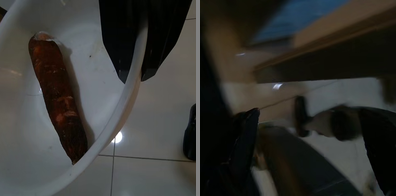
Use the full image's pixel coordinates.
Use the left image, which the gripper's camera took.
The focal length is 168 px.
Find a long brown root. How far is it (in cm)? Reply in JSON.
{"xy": [59, 105], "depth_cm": 12.2}
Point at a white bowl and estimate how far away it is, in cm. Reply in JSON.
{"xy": [9, 160], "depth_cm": 13.5}
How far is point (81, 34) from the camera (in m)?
0.147
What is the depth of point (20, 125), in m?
0.161
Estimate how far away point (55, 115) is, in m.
0.120
